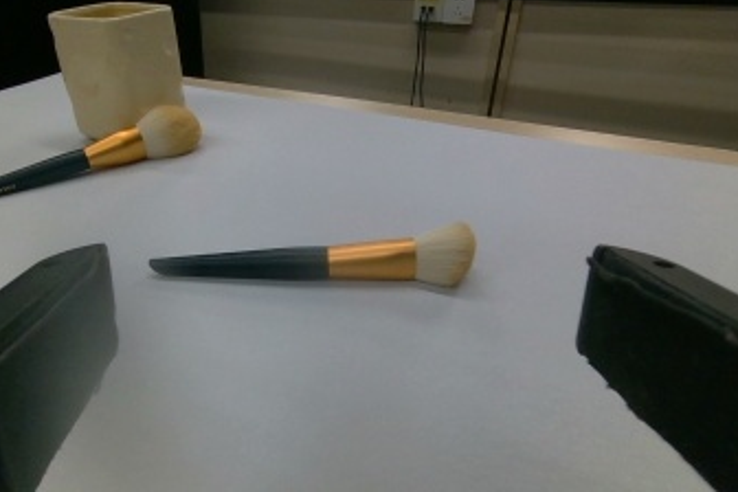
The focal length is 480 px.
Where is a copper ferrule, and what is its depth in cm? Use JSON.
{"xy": [378, 260], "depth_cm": 24.9}
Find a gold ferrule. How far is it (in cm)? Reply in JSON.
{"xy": [117, 150], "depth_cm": 38.1}
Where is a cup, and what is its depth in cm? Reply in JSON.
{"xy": [117, 49], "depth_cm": 37.1}
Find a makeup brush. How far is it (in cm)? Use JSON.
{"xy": [165, 135], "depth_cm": 39.1}
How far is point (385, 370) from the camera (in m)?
0.20
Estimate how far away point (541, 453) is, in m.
0.17
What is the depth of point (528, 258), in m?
0.27
